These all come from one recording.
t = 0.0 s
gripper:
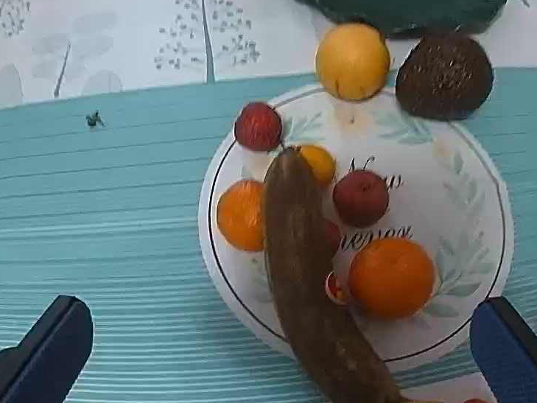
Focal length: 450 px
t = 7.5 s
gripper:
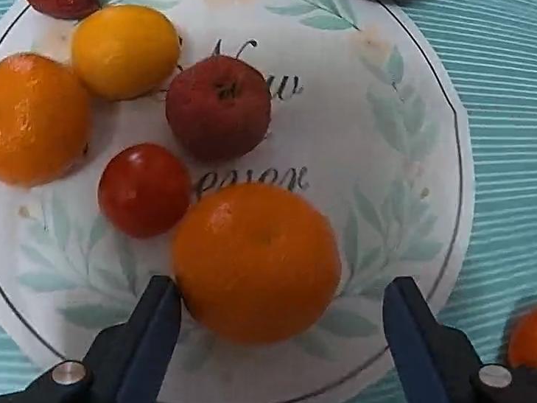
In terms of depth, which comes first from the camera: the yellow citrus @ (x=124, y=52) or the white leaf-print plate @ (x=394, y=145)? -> The yellow citrus is closer.
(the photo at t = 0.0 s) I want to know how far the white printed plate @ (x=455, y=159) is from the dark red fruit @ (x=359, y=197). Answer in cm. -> It's about 9.2 cm.
